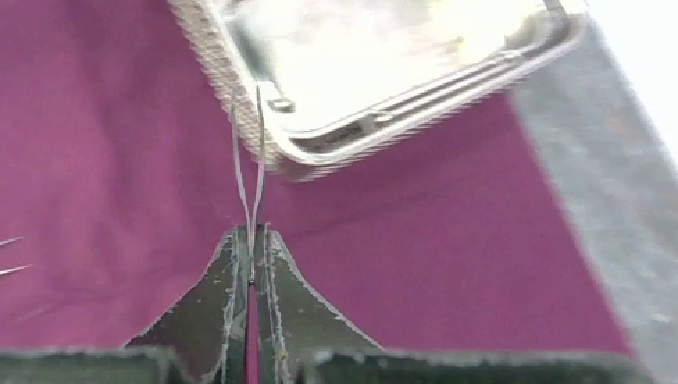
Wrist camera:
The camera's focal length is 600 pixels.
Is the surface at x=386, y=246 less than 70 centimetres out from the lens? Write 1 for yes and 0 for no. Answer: 1
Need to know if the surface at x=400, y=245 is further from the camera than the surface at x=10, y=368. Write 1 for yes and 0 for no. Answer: 1
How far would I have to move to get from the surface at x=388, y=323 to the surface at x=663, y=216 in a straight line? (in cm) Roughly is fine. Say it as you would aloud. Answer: twenty-five centimetres
